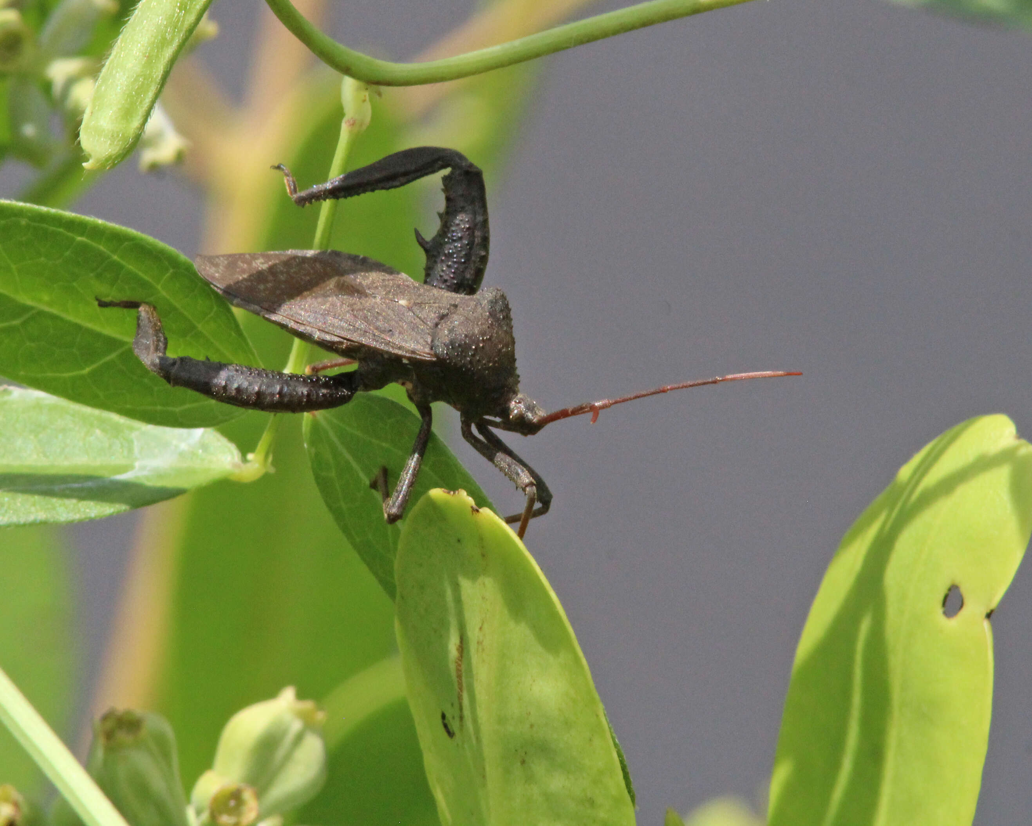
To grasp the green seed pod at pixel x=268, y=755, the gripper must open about 7 mm.
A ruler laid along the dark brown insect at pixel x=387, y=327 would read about 52 mm.
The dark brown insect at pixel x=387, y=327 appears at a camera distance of 130 mm.
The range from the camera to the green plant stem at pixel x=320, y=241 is 112 mm.
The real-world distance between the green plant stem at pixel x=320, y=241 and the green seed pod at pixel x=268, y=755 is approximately 33 mm.
